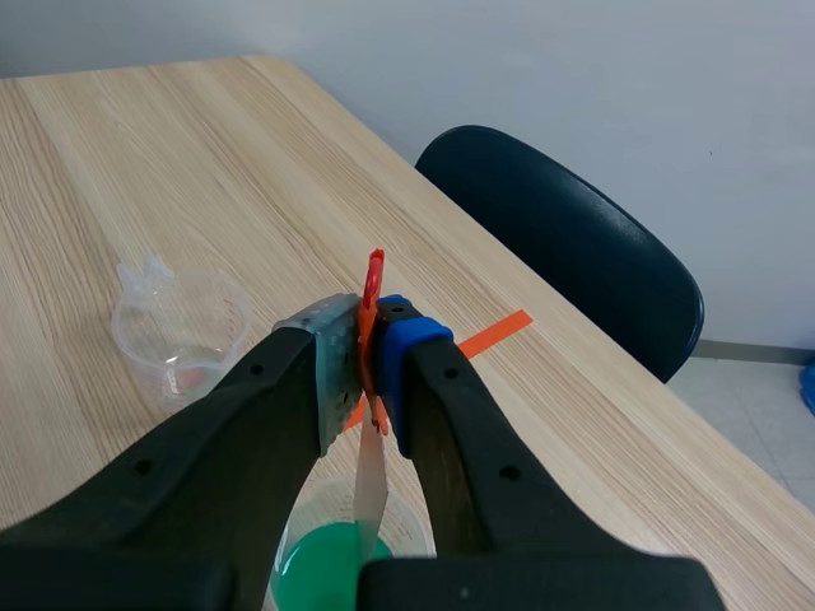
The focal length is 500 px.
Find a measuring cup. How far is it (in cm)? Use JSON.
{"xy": [180, 323], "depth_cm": 44.3}
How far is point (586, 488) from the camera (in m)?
0.417
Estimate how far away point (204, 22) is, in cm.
80.4
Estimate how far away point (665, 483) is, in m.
0.435
